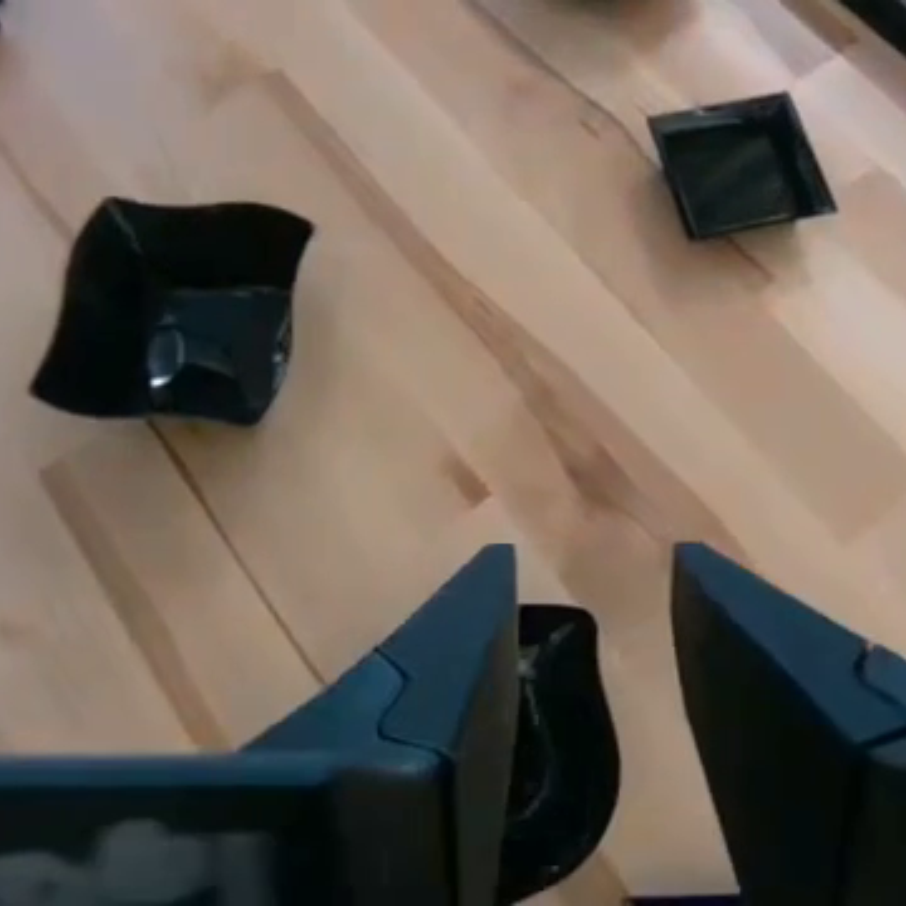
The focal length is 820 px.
the plate seen at <559, 753> relative to gripper:
left 0.4 cm, down 11.9 cm and forward 10.5 cm
